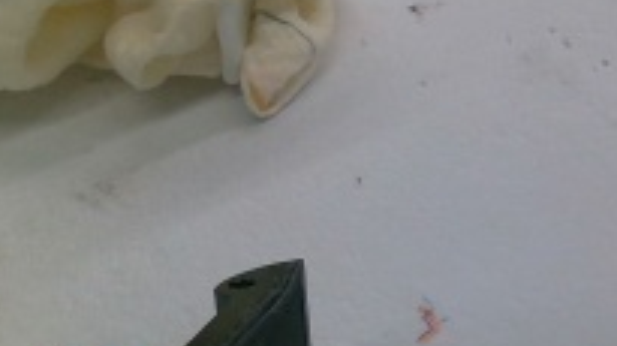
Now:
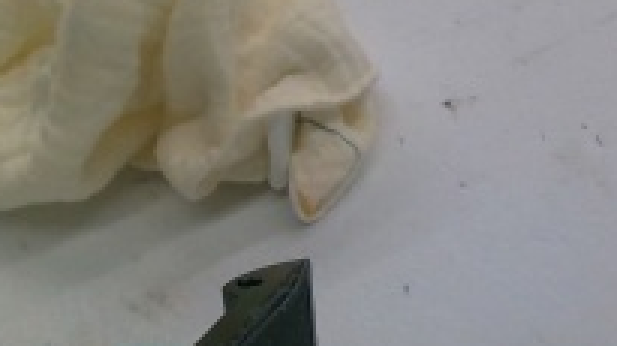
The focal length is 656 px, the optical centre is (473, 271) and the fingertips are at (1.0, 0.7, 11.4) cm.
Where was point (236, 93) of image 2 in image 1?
out of view
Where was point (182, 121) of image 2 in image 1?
[131, 12]
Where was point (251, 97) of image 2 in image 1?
out of view
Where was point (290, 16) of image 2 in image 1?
out of view
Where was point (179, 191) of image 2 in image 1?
[127, 81]
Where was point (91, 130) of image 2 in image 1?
[30, 7]
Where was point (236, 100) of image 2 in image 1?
out of view
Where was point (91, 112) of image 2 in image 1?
out of view
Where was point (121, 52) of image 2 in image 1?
out of view
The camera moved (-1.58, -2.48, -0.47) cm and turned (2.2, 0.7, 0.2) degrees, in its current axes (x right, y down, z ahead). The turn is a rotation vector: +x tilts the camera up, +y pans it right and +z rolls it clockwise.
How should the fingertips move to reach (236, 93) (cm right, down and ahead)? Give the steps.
In image 1: out of view, so can't triangulate
Depth ≈ 19.7 cm
Right of the camera = (x - centre x) · depth / focal length = (236 - 473) · 19.7 / 656 = -7.1 cm
Down from the camera = (y - centre y) · depth / focal length = (93 - 271) · 19.7 / 656 = -5.3 cm
From the fingertips = (right, down, depth) - fingertips = (-7.1, -5.3, 19.7) - (1.0, 0.7, 11.4) = (-8.1, -6.0, 8.3) cm
Would the fingertips close on that exact spot? no
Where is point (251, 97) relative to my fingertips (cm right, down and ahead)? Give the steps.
In image 1: out of view, so can't triangulate
Depth ≈ 19.7 cm
Right of the camera = (x - centre x) · depth / focal length = (251 - 473) · 19.7 / 656 = -6.7 cm
Down from the camera = (y - centre y) · depth / focal length = (97 - 271) · 19.7 / 656 = -5.2 cm
From the fingertips = (right, down, depth) - fingertips = (-6.7, -5.2, 19.7) - (1.0, 0.7, 11.4) = (-7.7, -5.9, 8.3) cm
Would the fingertips close on that exact spot? no
